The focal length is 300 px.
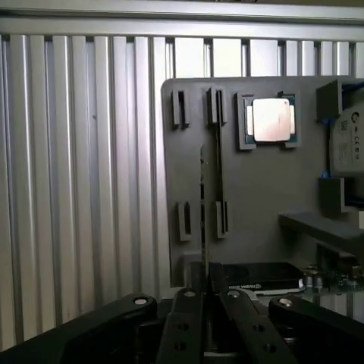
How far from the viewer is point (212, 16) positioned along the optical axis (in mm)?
309

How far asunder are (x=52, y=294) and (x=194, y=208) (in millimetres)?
167

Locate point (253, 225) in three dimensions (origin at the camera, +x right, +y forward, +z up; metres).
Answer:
(0.073, 0.307, -0.045)

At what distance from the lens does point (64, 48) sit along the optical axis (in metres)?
0.294

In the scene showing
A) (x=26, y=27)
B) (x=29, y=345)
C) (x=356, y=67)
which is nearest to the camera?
(x=29, y=345)

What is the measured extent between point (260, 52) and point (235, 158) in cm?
11.6

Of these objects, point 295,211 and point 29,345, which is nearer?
point 29,345

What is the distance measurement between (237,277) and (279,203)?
0.101 m

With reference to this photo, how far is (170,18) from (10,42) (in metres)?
0.161

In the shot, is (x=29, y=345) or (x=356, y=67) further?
(x=356, y=67)

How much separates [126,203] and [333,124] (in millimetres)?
223

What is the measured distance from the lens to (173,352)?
7.2 cm

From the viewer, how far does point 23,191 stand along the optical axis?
292 mm

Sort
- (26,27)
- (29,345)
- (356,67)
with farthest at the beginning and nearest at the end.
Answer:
(356,67) > (26,27) > (29,345)

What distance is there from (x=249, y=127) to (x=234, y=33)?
103 mm

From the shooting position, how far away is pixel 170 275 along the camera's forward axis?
1.014 feet

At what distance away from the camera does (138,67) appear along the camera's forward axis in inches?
11.89

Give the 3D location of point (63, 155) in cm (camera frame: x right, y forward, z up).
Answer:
(-11.8, 29.5, 2.6)

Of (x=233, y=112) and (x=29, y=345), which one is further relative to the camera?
(x=233, y=112)

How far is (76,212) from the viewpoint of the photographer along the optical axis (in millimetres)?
298

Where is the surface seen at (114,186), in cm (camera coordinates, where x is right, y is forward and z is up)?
(-6.8, 30.2, -0.5)

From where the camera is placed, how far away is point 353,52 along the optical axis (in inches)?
12.98

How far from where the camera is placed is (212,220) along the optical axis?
30.1 cm
